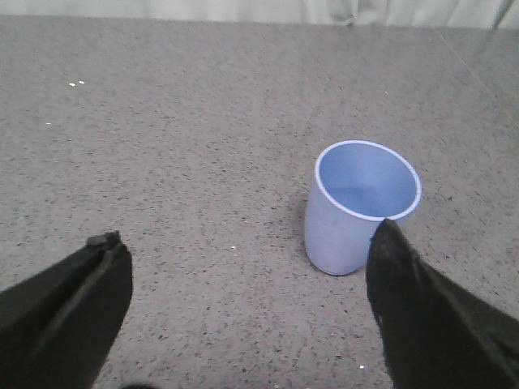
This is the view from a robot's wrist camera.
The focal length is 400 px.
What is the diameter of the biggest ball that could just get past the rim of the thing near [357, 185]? approximately 7.5 centimeters
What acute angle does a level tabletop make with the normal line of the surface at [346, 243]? approximately 9 deg
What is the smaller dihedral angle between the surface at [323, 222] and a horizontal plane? approximately 84 deg
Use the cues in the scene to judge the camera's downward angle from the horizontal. approximately 50 deg
